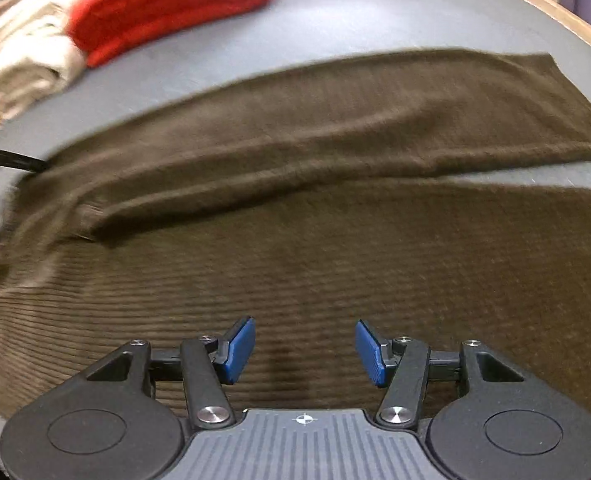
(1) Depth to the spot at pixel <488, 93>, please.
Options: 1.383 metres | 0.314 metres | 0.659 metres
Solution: 0.314 metres
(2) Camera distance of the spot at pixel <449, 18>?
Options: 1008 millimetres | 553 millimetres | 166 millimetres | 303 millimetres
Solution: 553 millimetres
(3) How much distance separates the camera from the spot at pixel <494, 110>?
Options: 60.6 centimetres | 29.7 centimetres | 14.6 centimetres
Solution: 29.7 centimetres
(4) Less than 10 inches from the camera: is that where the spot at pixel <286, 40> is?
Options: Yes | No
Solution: No
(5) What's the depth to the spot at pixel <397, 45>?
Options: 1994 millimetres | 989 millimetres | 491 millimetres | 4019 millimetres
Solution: 491 millimetres
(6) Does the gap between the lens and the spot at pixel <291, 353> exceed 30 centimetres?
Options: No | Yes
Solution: No
